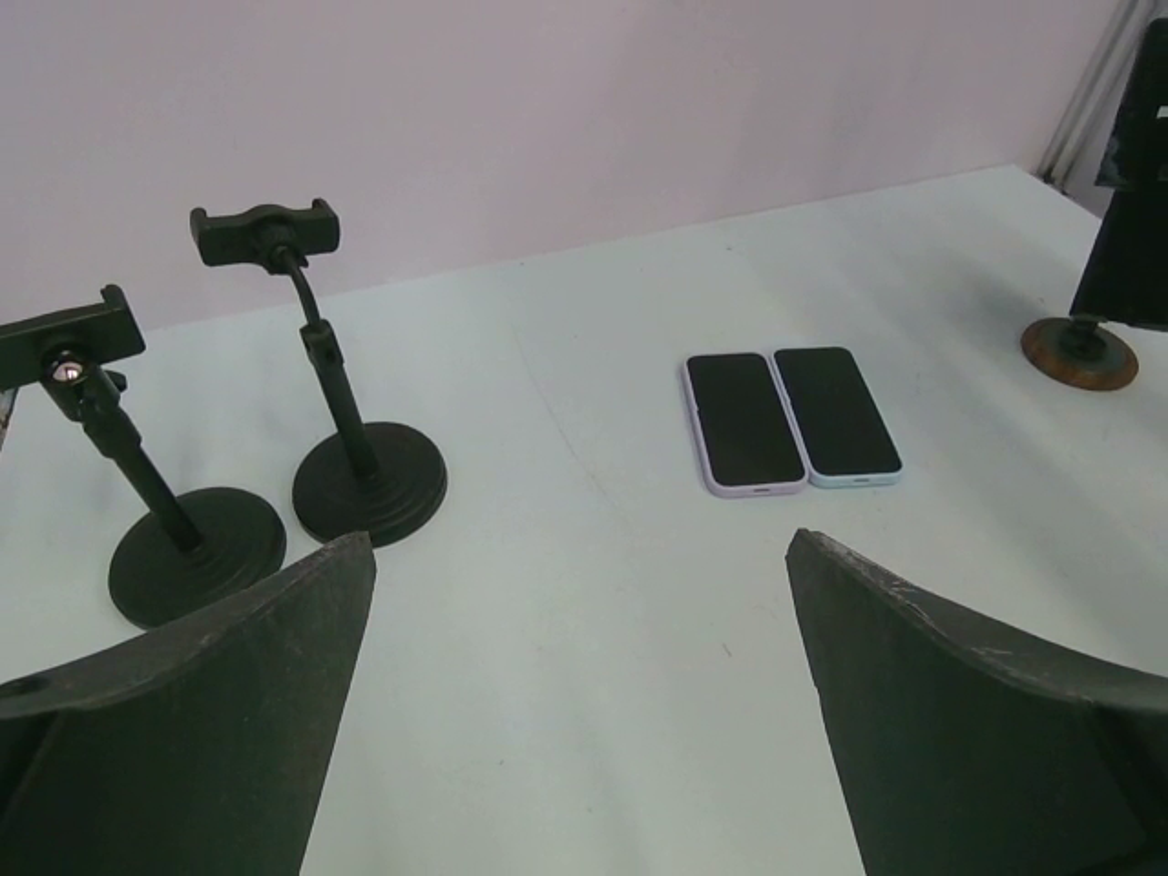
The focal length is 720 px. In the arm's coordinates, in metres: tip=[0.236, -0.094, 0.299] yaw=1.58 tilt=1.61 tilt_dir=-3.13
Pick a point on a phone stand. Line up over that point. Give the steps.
Phone stand: at (371, 479)
Where the gripper would land: (596, 856)
Gap right in the picture ≈ -0.161 m
Gap up in the picture ≈ 0.239 m
Picture right, in the arm's axes = (cos(yaw), sin(yaw)) = (cos(1.58), sin(1.58)) = (-0.009, 1.000)
Picture up, in the arm's axes = (-sin(yaw), cos(yaw)) = (-1.000, -0.009)
Move = gap right * picture right + gap up * picture up = -0.161 * (-0.009, 1.000) + 0.239 * (-1.000, -0.009) = (-0.238, -0.163) m
Goal = tip + move = (0.236, -0.094) + (-0.238, -0.163) = (-0.002, -0.257) m
Length of the move = sqrt((-0.238)^2 + (-0.163)^2) = 0.288 m
Lined up before moving (within 0.02 m)? 0.288 >= 0.02, so no
